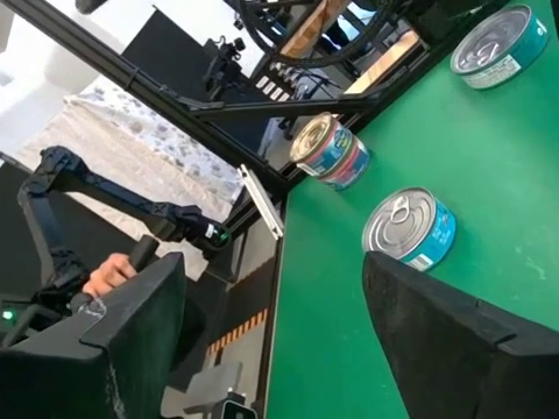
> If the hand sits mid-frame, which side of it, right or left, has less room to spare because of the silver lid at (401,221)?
Right.
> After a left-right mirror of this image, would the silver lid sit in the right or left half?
Left.
